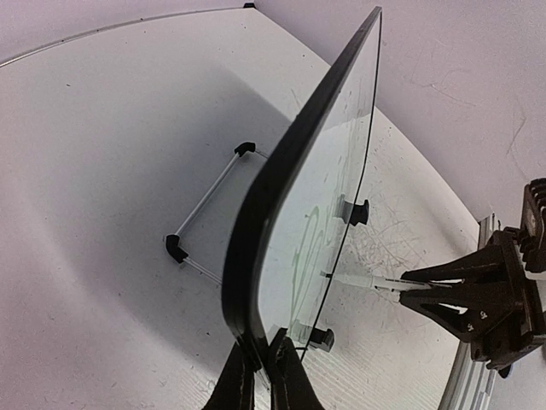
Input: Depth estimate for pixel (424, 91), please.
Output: 19.5 inches
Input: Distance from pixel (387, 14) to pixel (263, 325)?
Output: 23.7 inches
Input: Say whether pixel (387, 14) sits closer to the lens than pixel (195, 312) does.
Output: no
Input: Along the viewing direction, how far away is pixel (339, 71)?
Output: 3.7 inches
